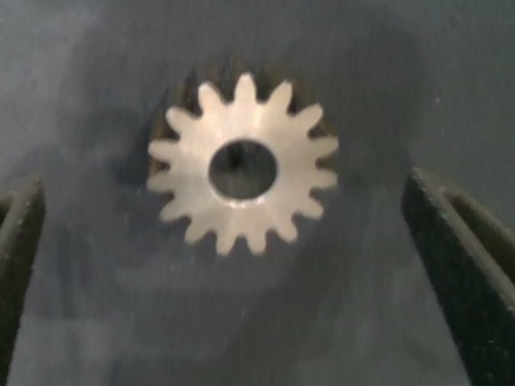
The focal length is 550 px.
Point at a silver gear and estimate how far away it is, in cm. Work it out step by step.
Pixel: (241, 120)
Opposite edges: (243, 75), (243, 235)
Size in the image = 235 - 75 = 160 px
Real size: about 3.7 cm
Distance from the camera = focal length * real size / size in the image = 550 * 3.7 / 160 = 12.7 cm
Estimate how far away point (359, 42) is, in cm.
13.0
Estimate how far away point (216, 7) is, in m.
0.127
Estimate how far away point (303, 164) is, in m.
0.121
